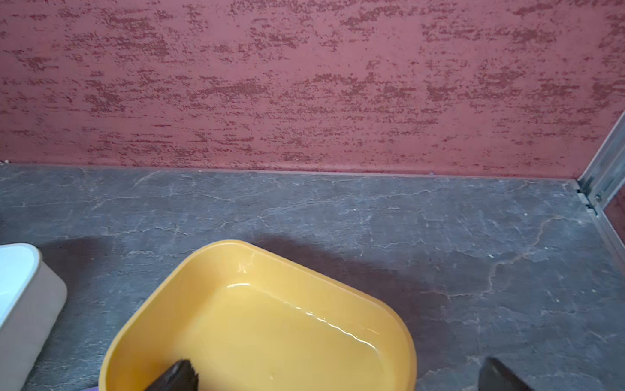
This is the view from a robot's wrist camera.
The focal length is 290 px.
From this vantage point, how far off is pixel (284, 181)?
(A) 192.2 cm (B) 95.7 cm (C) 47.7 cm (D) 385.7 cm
(C) 47.7 cm
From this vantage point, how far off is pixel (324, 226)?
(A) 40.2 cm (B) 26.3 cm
(A) 40.2 cm
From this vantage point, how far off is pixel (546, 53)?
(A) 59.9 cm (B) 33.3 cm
(B) 33.3 cm
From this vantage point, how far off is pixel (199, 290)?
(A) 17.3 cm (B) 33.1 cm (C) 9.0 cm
(B) 33.1 cm
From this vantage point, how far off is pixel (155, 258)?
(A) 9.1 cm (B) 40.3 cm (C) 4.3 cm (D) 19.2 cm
(B) 40.3 cm
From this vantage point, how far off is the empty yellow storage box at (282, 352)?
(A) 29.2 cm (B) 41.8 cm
(A) 29.2 cm
